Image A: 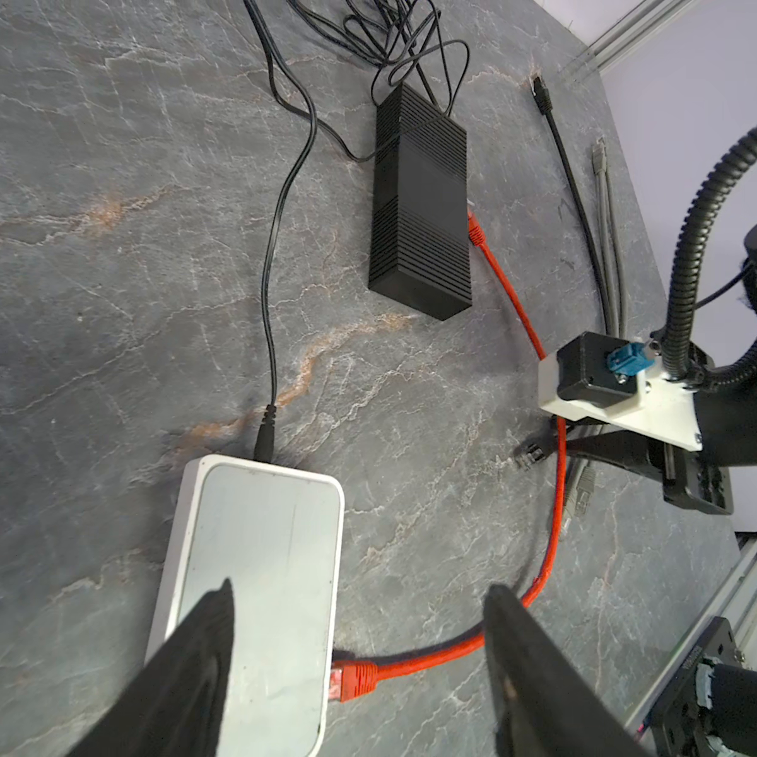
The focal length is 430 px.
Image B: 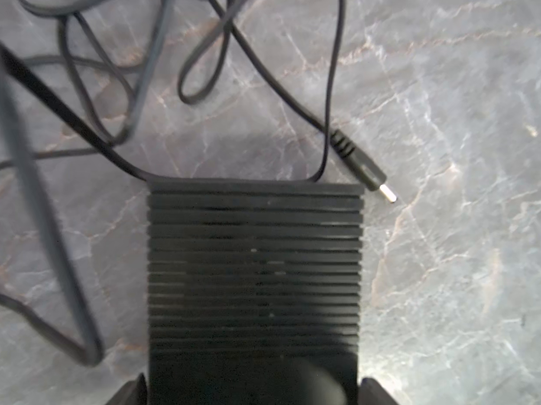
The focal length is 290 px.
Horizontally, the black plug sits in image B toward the right.
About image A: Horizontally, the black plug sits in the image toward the left.
